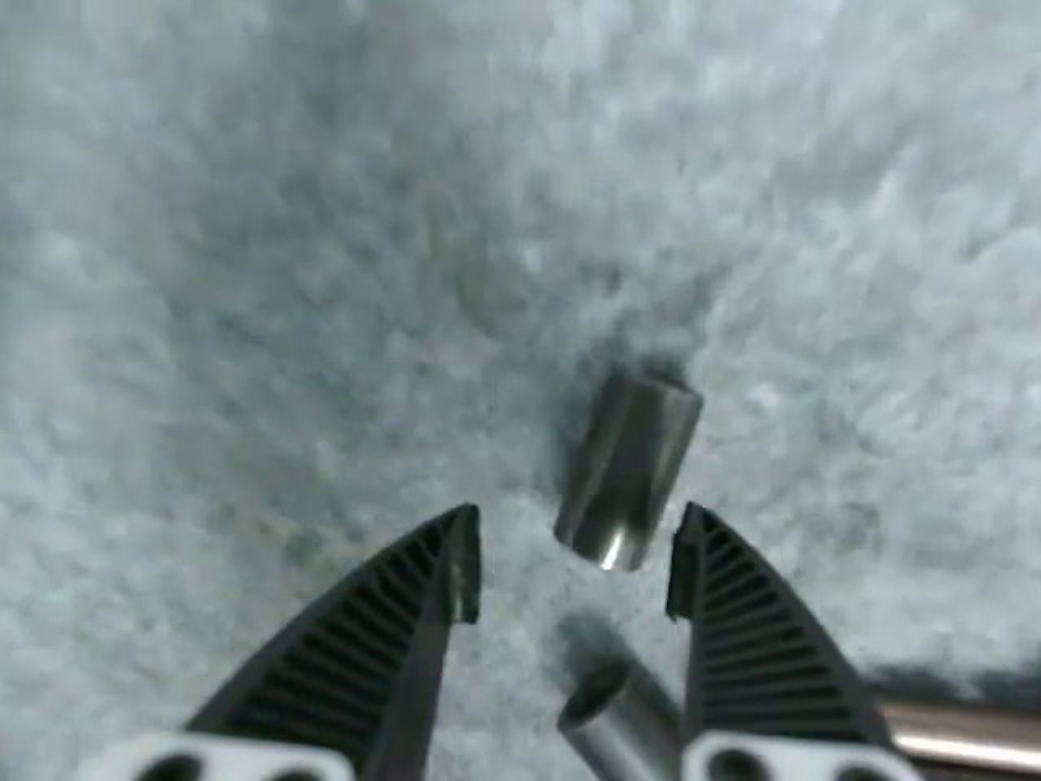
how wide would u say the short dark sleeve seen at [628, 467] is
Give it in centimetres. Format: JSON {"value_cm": 2.0}
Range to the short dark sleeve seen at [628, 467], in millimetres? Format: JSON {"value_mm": 136}
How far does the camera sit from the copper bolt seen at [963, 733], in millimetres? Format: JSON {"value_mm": 130}
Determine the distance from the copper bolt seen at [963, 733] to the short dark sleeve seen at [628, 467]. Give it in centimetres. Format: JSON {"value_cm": 7.5}
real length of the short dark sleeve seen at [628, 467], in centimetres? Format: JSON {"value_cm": 3.7}
